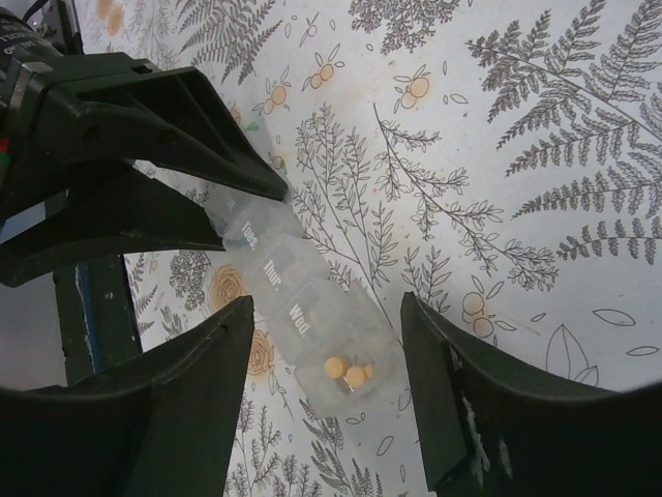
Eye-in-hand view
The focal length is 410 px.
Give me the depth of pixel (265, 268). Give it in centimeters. I'd say 22.4 cm.
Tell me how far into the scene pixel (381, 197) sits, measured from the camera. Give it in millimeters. The camera is 201 mm from pixel (381, 197).
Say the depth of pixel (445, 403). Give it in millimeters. That's 92 mm.
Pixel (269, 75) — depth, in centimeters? I'd estimate 25.6 cm.
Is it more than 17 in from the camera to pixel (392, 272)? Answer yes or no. No.
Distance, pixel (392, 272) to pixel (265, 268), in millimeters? 72 mm
